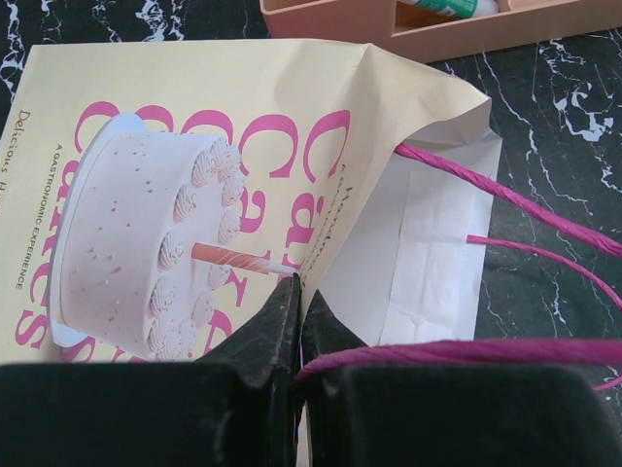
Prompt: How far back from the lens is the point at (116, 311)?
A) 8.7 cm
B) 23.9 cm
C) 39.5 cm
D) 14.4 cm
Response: D)

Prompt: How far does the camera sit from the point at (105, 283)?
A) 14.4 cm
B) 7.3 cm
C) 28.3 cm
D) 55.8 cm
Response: A)

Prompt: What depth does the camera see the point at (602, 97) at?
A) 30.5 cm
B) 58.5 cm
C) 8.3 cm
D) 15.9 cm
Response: A)

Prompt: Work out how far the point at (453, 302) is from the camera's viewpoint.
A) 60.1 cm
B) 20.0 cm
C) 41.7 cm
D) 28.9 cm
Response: D)

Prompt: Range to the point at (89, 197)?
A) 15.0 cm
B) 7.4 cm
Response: A)

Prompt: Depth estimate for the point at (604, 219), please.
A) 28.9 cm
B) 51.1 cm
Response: A)

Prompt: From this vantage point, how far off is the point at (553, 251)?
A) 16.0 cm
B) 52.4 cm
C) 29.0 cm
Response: C)

